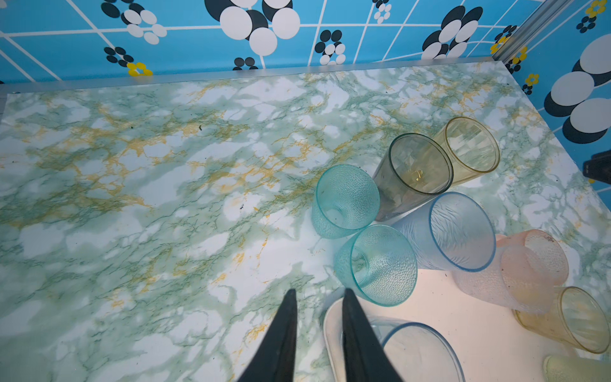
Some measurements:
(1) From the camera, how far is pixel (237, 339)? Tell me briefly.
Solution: Its depth is about 27.8 centimeters.
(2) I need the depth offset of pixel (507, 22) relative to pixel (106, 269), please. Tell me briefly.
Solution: The gap is 29.9 centimeters.
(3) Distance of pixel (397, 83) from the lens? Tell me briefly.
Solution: 51.5 centimeters.
